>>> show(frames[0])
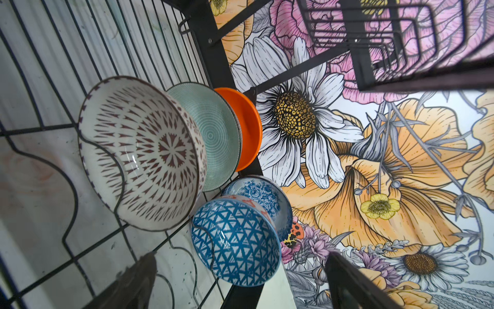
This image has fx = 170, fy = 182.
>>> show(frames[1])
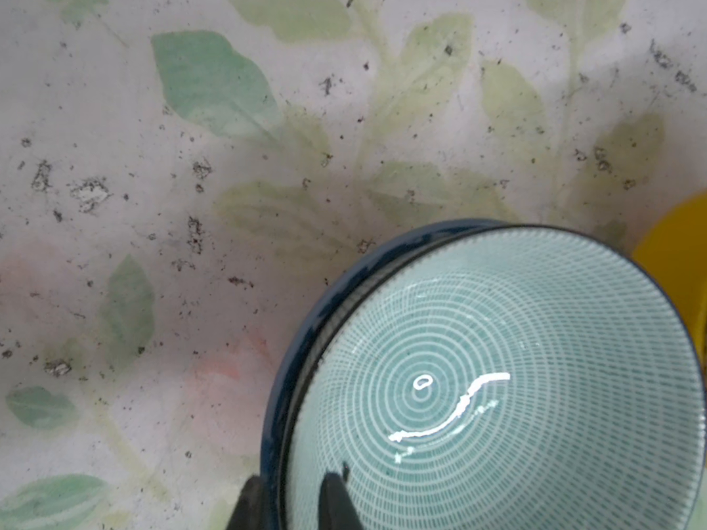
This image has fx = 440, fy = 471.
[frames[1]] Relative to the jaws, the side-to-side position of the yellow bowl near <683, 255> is 13.1 cm right.
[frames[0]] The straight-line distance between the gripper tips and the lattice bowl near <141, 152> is 14.8 cm.
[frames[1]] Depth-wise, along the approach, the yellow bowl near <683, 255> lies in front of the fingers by 6.8 cm.
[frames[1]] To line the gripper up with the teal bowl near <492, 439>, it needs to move 6.8 cm right.
